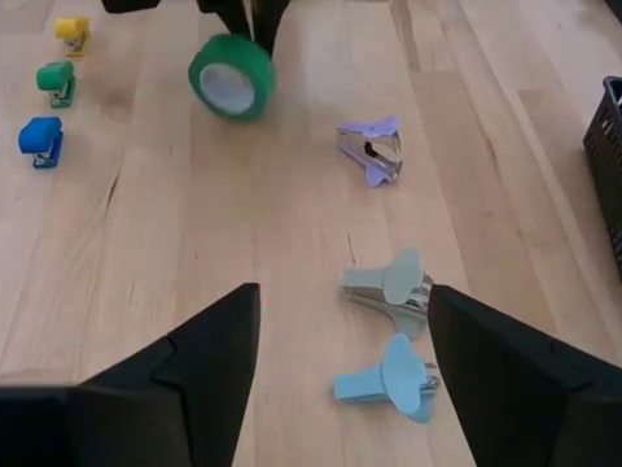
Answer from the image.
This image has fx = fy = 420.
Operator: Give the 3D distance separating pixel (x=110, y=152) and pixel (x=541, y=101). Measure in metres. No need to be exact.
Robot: approx 0.36 metres
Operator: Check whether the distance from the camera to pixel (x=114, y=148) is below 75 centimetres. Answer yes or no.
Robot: yes
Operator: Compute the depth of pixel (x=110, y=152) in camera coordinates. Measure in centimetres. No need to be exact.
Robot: The camera is 31 centimetres from pixel (x=110, y=152).
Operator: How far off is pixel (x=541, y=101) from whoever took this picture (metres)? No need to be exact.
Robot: The depth is 0.37 metres.
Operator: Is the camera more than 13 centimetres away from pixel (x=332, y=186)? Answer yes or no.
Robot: yes
